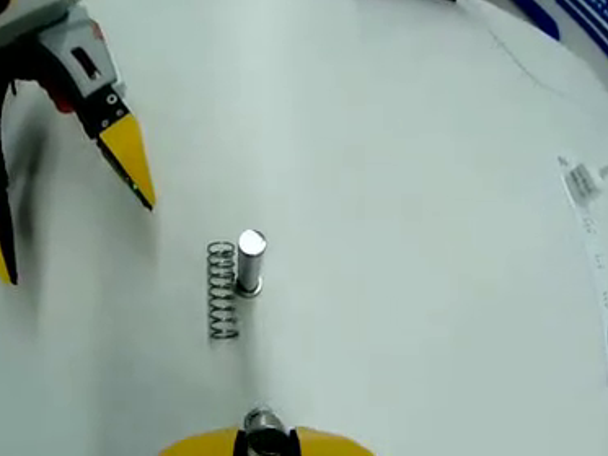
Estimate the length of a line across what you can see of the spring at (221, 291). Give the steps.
True size ~ 5.6 cm
Opposite edges: (219, 241), (223, 337)
Size in the image = sqrt((223 - 219)**2 + (337 - 241)**2) = 96 px
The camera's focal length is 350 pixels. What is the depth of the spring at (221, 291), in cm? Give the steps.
Distance from the camera = focal length * true size / size in the image = 350 * 5.6 / 96 = 20.4 cm
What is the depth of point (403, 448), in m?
0.169
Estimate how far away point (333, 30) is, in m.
0.296
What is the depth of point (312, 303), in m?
0.194
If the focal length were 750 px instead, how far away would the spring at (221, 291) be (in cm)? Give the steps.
Distance from the camera = focal length * true size / size in the image = 750 * 5.6 / 96 = 43.8 cm
